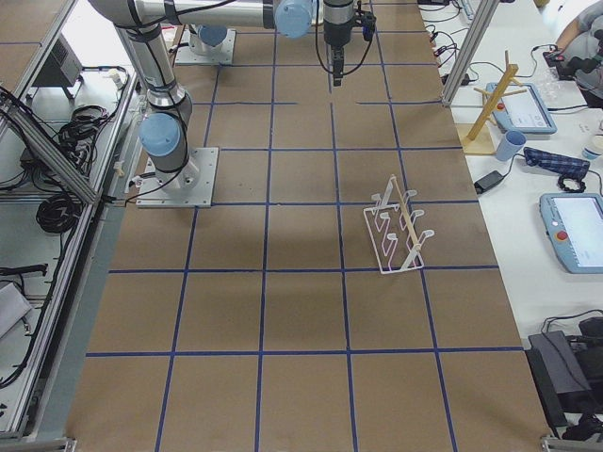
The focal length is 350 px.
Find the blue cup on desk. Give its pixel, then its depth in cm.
(513, 140), 130.6 cm
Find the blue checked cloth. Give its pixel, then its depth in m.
(552, 162), 1.307 m
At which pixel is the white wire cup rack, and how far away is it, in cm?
(391, 219), 114.5 cm
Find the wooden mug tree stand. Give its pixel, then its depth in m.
(477, 137), 1.391 m
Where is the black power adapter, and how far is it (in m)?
(487, 182), 1.284 m
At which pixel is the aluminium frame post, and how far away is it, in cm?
(483, 19), 110.1 cm
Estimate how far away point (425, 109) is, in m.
1.40
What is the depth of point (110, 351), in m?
0.95
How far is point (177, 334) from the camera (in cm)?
97.2
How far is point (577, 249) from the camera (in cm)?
114.4
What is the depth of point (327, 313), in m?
1.00
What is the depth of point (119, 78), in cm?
243.1
